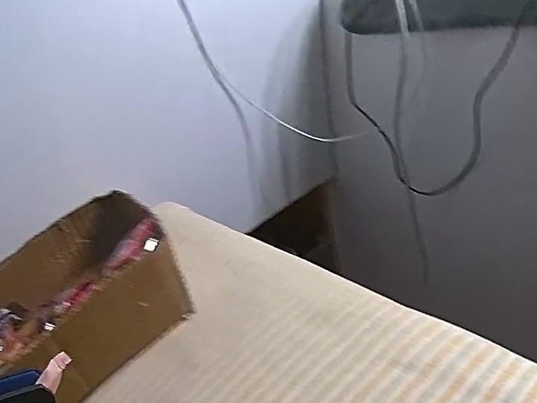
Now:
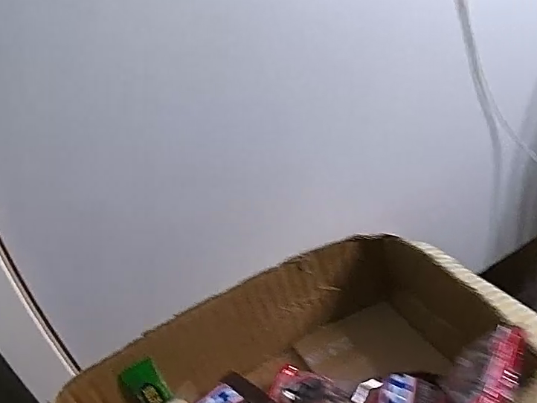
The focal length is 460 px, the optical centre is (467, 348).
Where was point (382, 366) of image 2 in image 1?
hidden
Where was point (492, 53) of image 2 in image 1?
[222, 40]
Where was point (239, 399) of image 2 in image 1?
[7, 312]
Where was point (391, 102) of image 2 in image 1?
[135, 98]
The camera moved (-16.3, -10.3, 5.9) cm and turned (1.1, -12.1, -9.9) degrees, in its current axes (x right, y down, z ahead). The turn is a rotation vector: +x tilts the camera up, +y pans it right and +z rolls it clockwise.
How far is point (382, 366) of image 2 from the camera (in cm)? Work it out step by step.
Same point in image 1: hidden, so can't triangulate
Depth ≈ 29.5 cm
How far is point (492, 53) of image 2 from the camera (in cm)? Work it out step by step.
Same point in image 1: (222, 40)
Lens distortion: too large to triangulate
Depth ≈ 39.6 cm
